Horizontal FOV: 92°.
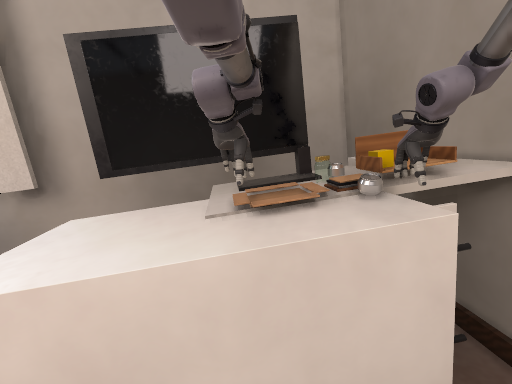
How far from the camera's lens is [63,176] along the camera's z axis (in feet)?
6.252

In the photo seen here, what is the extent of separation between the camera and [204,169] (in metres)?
2.029

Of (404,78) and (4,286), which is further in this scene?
(404,78)

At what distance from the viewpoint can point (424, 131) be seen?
0.546 metres

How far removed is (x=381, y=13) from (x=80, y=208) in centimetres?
249.5

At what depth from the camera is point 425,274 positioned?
0.550 m

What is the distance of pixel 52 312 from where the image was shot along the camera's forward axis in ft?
1.510

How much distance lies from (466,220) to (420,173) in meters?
0.826

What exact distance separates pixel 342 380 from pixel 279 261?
0.342 meters

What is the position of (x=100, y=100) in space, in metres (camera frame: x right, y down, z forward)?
(-0.642, -0.378, 1.026)

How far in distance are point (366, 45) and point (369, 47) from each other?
0.136ft

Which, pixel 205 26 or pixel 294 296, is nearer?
pixel 205 26

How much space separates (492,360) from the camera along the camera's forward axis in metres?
1.046

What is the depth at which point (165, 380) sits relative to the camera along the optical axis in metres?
0.517

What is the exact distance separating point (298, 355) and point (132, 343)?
348mm

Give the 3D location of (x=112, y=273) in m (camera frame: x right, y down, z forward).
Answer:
(-0.268, 0.152, 0.463)

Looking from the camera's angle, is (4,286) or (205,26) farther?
(4,286)

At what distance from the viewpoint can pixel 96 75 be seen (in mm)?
1008

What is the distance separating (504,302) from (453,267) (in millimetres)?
805

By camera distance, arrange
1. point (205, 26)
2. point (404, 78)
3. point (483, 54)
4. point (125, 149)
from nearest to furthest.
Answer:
point (205, 26) → point (483, 54) → point (125, 149) → point (404, 78)

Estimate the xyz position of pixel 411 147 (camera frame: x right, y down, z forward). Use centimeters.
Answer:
(36.7, -10.5, 58.7)

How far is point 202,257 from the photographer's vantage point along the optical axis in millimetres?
481

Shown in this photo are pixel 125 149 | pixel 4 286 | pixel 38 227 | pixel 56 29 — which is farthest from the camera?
pixel 38 227
